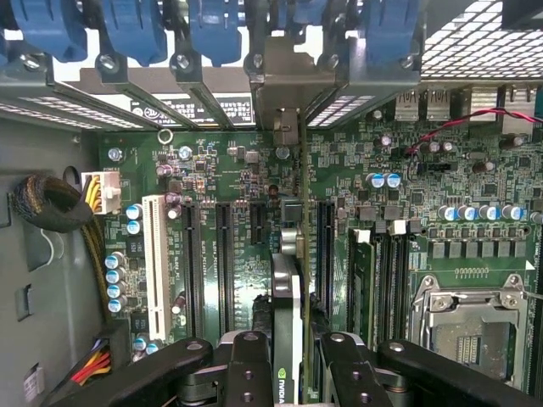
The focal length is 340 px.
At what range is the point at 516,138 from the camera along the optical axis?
0.624 ft

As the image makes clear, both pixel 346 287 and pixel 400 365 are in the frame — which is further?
pixel 346 287

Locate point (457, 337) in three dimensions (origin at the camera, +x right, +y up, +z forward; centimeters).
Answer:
(12.1, -8.4, 21.4)

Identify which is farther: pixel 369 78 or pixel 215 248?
pixel 215 248

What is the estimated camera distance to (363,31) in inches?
3.25

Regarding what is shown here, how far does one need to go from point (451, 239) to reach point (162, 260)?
0.179 m

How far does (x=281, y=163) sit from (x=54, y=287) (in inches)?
5.43

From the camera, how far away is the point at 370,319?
7.50 inches

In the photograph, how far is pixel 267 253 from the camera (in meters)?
0.207

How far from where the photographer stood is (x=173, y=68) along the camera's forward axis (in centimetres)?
9.0

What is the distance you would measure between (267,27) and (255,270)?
149 millimetres

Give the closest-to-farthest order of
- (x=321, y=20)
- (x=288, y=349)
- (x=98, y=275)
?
(x=321, y=20) → (x=288, y=349) → (x=98, y=275)

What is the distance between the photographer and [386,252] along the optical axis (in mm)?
206

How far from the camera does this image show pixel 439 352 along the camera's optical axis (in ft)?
0.703

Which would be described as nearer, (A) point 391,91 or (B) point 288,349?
(A) point 391,91

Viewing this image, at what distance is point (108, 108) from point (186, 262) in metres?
0.105

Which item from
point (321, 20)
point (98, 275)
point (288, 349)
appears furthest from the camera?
point (98, 275)

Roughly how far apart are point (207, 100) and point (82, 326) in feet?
0.506

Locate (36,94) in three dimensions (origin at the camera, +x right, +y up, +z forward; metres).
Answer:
(-0.069, 0.033, 0.097)

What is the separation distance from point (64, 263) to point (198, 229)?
0.241ft

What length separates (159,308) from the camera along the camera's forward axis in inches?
7.75

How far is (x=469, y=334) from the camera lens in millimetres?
214

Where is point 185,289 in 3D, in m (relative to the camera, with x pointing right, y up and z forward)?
(-0.053, -0.051, 0.207)
